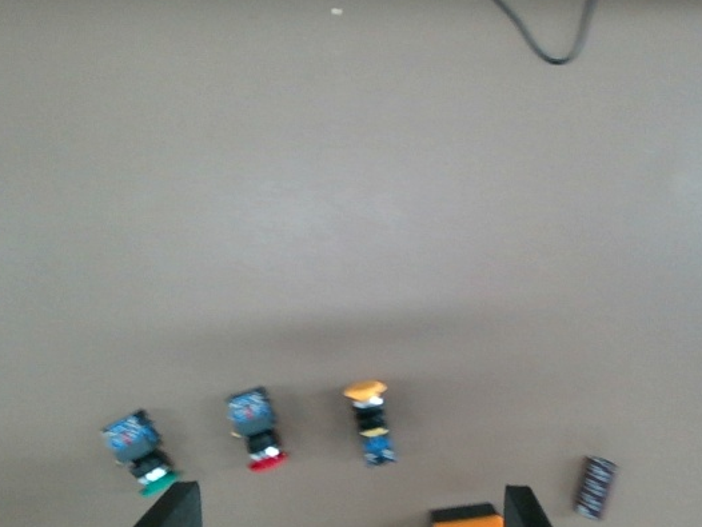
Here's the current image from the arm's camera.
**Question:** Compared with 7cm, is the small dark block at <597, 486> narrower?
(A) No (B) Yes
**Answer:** B

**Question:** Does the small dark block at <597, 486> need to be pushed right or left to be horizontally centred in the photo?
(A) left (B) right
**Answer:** A

